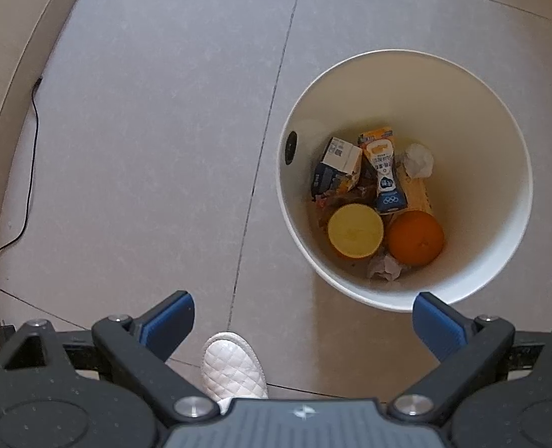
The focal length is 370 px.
Query: Estimate the camera's range to pixel (130,234). Report lengths in cm.
Result: 60.5
Query: How far apart, point to point, are pixel (550,51) and pixel (130,234) (cm)?
Result: 88.3
Query: What's the depth of pixel (192,51) in this frame (cm)?
Result: 62.9
Query: From where this photo was taken, how far away is pixel (463,14) (cm)?
Result: 59.0
Query: Distance from pixel (205,340) to pixel (56,314) (cm)?
Result: 30.0
Query: Depth to pixel (56,314), please. Report lengths in cm.
Result: 60.8
Query: What distance is pixel (205,340) from the camera at (cm)?
Result: 57.4
Query: Quick one: depth of pixel (550,51) (cm)?
Result: 56.4
